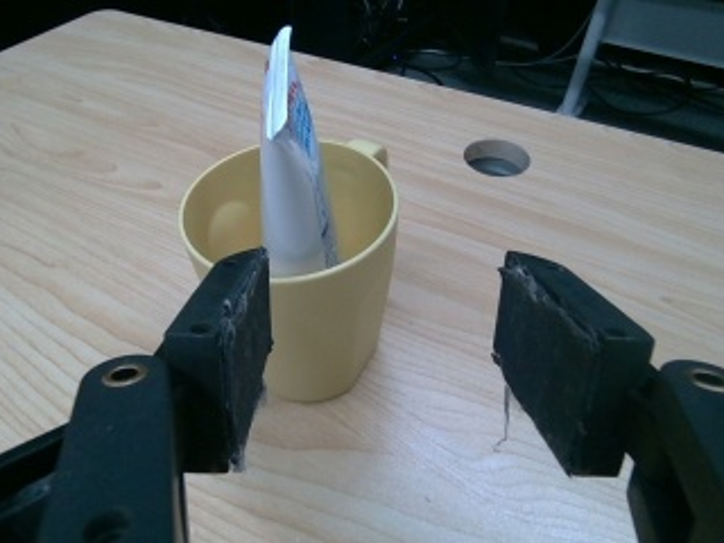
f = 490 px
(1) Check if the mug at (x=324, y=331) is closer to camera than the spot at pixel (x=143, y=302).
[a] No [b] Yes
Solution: b
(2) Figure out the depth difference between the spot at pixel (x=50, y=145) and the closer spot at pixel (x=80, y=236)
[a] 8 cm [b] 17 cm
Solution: a
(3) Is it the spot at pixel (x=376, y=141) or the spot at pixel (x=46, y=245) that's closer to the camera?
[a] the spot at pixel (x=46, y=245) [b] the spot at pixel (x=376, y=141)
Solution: a
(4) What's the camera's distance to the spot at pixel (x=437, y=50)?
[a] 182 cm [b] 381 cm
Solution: a
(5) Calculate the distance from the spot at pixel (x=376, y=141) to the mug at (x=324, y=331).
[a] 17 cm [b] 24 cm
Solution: b
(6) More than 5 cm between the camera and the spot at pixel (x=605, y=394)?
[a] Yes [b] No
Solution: a
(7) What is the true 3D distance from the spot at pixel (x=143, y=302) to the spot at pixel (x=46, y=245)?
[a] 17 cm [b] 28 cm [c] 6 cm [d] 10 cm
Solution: d
